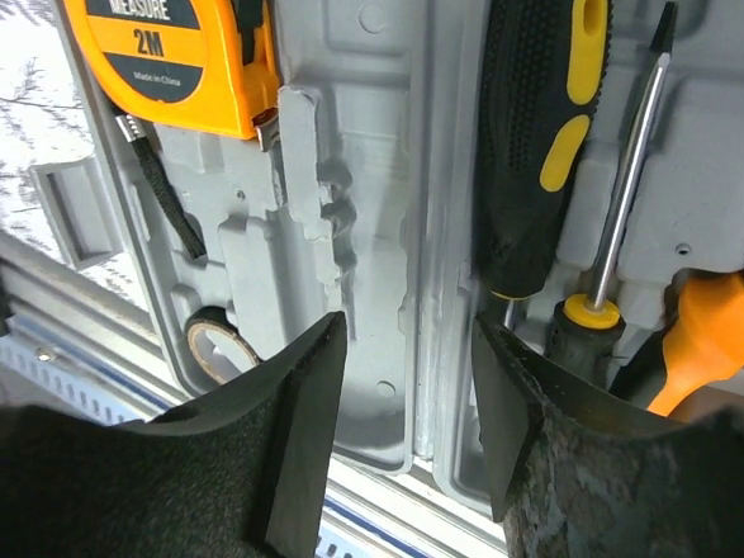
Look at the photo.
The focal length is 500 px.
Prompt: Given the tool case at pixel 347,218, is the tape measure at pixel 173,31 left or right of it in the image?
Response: left

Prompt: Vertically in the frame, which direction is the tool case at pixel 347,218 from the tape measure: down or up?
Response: down

